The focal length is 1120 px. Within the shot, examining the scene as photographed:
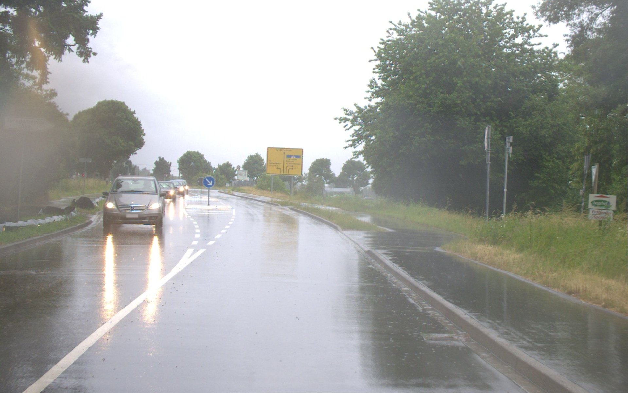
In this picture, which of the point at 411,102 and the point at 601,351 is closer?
the point at 601,351

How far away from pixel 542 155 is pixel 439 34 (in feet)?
30.6

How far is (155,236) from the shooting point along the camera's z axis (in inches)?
1348

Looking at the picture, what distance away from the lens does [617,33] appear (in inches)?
1480

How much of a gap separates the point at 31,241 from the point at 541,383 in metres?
17.2

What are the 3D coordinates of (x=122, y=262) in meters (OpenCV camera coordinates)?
(-5.82, 2.15, 34.53)

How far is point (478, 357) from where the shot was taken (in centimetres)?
1083

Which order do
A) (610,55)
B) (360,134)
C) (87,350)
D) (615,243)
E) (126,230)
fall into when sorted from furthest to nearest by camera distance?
(360,134) > (610,55) > (126,230) > (615,243) > (87,350)

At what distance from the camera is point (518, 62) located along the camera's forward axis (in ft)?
221

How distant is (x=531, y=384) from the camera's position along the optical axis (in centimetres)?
883

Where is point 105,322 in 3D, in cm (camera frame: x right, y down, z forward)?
(-213, 133, 1158)

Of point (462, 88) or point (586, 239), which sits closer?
point (586, 239)

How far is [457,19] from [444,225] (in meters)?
24.1

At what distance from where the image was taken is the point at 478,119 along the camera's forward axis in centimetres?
6377

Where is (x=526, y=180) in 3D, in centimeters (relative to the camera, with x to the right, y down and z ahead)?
(1310, -70, 6853)

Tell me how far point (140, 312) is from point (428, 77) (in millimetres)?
58872

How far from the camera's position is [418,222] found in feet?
163

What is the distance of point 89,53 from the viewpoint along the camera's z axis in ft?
125

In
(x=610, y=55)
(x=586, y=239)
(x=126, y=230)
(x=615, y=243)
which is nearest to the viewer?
(x=615, y=243)

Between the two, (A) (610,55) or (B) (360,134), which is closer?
(A) (610,55)

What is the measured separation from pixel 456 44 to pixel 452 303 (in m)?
53.0

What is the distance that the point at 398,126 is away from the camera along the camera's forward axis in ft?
219

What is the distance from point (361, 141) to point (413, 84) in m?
4.78
